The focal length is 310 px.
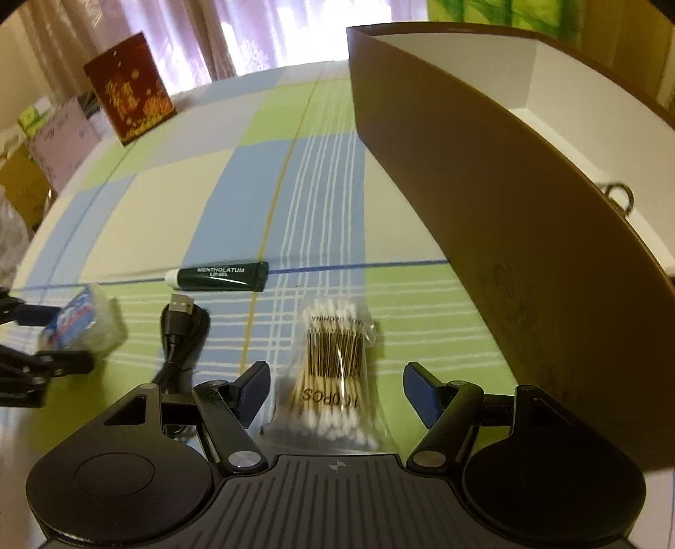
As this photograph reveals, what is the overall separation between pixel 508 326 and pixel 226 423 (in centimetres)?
14.5

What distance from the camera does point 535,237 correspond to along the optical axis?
10.8cm

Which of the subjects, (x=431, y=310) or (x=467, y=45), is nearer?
(x=431, y=310)

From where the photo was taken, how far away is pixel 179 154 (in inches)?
13.13

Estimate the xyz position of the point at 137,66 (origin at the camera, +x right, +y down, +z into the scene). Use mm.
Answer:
(-295, -331, 306)

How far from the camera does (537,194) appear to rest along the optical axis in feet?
0.320

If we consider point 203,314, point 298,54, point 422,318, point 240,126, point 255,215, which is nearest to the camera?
point 422,318

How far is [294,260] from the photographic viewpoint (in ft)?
0.725

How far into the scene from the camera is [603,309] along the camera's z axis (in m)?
0.079

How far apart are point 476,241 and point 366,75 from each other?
0.160 m

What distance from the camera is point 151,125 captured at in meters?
0.396

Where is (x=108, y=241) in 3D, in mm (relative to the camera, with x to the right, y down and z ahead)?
(-244, -53, 269)

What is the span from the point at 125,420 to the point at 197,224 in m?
0.222

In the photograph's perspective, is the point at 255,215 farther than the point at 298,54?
No

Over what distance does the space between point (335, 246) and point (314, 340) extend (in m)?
0.088

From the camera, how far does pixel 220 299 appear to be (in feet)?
0.694

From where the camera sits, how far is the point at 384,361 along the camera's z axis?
17.5cm

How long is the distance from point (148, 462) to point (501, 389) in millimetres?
170

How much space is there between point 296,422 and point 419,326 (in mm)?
90

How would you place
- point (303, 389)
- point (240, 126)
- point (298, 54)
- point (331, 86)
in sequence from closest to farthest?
point (303, 389) < point (240, 126) < point (331, 86) < point (298, 54)

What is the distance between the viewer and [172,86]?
1.090 meters

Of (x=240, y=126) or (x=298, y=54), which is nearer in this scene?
(x=240, y=126)

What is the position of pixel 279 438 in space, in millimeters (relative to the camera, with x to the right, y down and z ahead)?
(-32, 80, 157)
